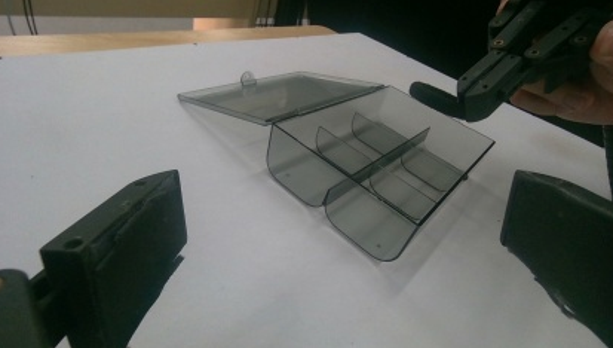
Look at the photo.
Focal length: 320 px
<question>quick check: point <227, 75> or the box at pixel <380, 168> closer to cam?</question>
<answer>the box at pixel <380, 168></answer>
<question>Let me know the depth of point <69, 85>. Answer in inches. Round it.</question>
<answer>about 11 inches</answer>
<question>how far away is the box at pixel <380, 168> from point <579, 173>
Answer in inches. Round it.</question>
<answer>about 12 inches</answer>
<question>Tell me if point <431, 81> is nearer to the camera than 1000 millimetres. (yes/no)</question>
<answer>yes</answer>
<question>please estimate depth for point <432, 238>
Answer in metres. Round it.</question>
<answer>about 0.25 metres</answer>
